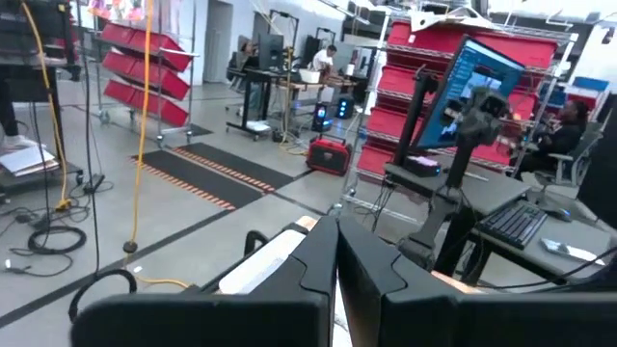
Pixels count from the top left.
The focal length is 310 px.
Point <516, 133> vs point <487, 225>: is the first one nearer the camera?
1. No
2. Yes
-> 2
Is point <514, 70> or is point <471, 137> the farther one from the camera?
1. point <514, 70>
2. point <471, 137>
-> 1
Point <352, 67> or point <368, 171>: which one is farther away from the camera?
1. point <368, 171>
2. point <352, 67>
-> 2
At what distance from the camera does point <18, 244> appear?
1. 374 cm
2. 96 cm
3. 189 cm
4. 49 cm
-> 3
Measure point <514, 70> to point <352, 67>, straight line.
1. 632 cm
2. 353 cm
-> 2
